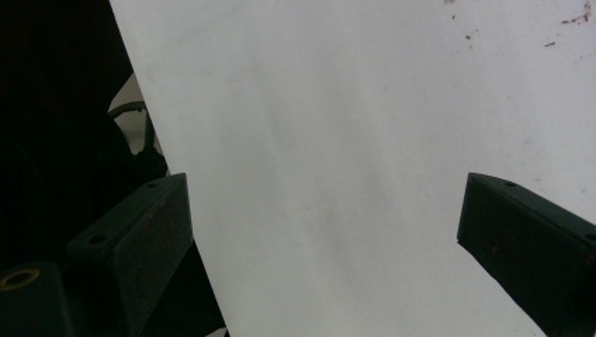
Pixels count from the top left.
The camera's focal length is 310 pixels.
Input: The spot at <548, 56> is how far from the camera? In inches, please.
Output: 6.3 in.
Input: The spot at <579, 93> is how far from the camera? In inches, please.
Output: 6.3 in.
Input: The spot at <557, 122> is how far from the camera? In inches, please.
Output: 6.4 in.
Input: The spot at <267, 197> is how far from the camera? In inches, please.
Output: 7.3 in.
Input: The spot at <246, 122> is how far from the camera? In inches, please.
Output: 7.2 in.
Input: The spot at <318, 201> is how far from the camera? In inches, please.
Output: 7.2 in.
